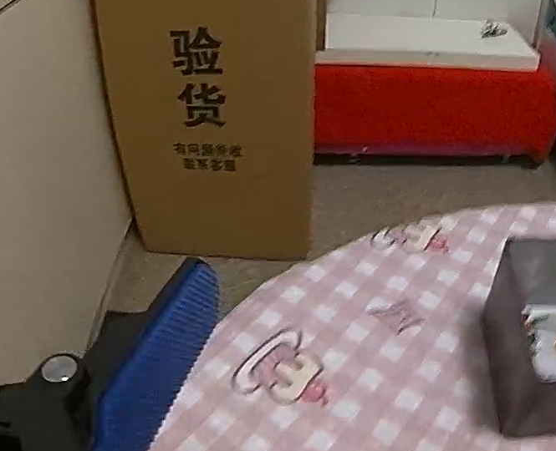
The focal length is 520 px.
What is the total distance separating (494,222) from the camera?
36.6 centimetres

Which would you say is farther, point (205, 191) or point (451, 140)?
point (451, 140)

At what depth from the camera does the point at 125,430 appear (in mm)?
79

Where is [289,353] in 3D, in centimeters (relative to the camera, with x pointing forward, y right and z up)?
(29.9, 0.4, -7.5)

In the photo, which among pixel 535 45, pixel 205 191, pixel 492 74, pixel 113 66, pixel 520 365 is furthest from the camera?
pixel 535 45

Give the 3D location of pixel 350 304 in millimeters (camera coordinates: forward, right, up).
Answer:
(322, 44, -50)

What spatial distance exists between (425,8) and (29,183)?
133.2 centimetres

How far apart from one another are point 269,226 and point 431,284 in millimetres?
946

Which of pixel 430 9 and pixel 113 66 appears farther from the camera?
pixel 430 9

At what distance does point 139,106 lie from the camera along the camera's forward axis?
3.513 feet

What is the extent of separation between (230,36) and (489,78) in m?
0.779

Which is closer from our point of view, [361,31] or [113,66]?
[113,66]

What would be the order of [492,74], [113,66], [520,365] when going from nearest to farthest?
[520,365] → [113,66] → [492,74]

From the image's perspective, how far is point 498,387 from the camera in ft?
0.833

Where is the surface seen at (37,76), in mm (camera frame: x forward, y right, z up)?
(802, -430, 225)

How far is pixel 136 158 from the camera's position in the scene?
116.3 centimetres

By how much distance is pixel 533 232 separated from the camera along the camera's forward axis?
35.4cm

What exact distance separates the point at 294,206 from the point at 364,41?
54.3 cm

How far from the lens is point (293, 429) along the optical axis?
0.263 metres

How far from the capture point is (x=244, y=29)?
36.85 inches

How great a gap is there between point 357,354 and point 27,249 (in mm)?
708

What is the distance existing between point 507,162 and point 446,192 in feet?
0.931

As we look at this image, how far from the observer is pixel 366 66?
1354mm
